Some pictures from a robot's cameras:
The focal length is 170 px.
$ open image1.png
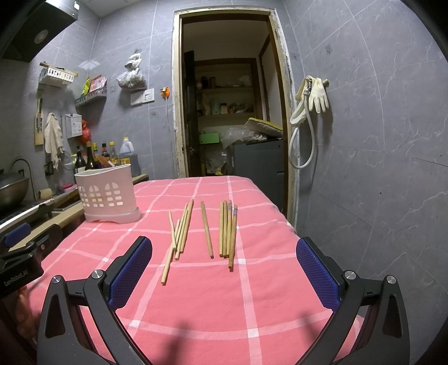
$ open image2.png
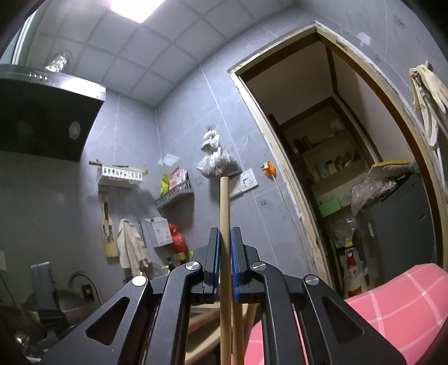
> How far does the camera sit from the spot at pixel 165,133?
127 centimeters
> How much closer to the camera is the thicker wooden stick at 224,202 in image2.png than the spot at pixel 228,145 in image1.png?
143 centimeters
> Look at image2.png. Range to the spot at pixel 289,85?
155 centimeters
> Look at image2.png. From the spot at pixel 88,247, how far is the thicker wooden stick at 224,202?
83 centimeters
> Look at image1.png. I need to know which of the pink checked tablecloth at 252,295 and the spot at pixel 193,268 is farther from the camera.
the spot at pixel 193,268
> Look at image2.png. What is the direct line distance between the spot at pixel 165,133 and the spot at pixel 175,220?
68 centimeters
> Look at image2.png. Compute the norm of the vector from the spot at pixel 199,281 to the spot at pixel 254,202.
74 centimeters
